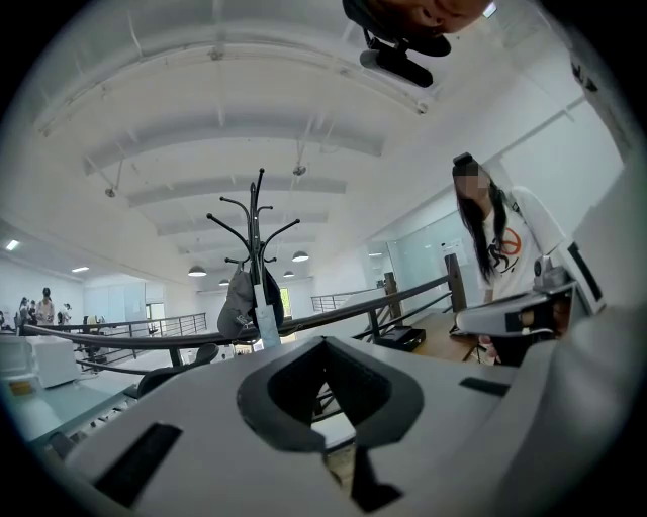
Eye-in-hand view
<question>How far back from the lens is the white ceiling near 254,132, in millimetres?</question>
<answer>Somewhere near 1975 mm.</answer>
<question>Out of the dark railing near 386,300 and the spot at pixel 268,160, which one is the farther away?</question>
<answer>The spot at pixel 268,160, I'd say.</answer>
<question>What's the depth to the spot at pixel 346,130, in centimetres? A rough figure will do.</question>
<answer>Estimated at 227 cm.</answer>
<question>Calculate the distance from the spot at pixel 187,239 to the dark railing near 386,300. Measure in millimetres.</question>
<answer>I get 5579 mm.</answer>
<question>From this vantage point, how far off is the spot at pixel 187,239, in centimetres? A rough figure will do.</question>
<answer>Close to 387 cm.</answer>
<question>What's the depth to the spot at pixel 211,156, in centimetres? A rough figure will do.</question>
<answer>The spot at pixel 211,156 sits about 216 cm away.</answer>
